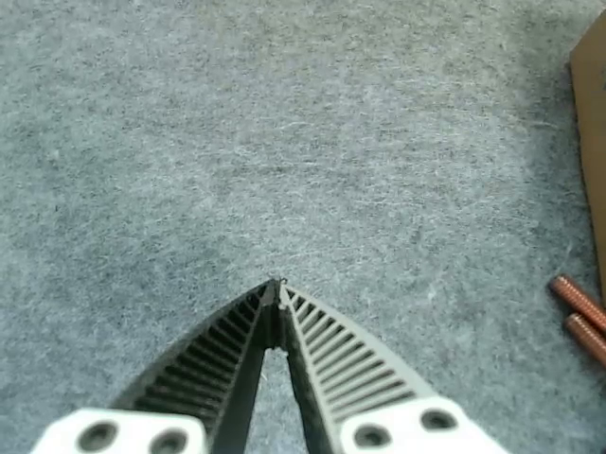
distance from camera to the spot at pixel x=454, y=102 (meters)? Digits only.
0.233
Distance of the spot at pixel x=118, y=39 from the lens (meters)? Digits only.
0.248
I'd like the distance from the camera to the spot at pixel x=20, y=426. In meters, please. Digits only.
0.167
Tell me the distance between the camera and the spot at pixel x=325, y=350. In meters, please. Digits only.
0.099
Could you work out the distance between the spot at pixel x=454, y=102 and the spot at pixel x=134, y=288 (meters)? Digits only.
0.189
